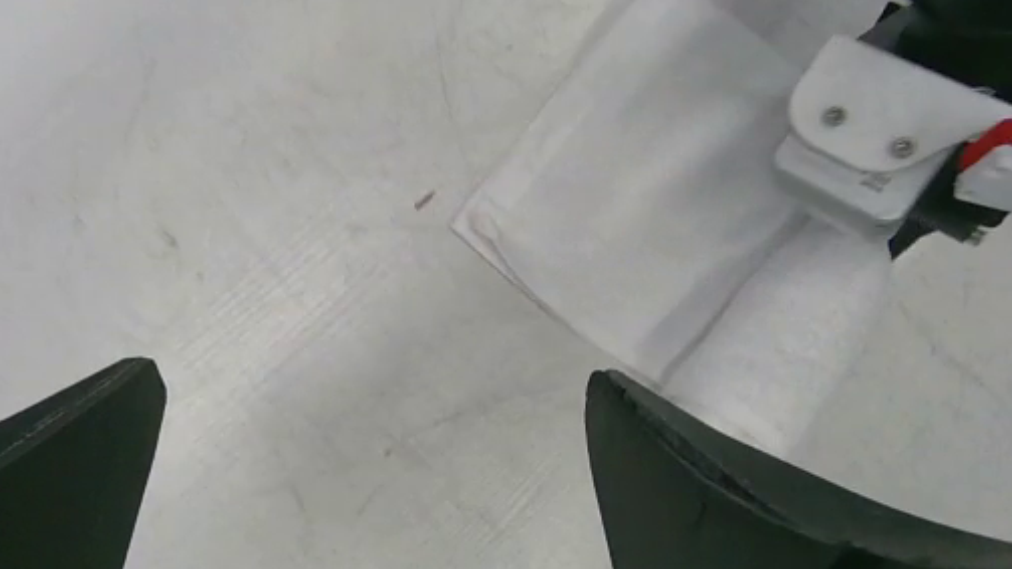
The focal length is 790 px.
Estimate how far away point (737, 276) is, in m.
0.402
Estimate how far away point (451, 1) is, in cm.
39.8
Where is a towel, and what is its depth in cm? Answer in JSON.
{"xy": [634, 212], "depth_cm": 39.9}
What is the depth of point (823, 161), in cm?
23.1
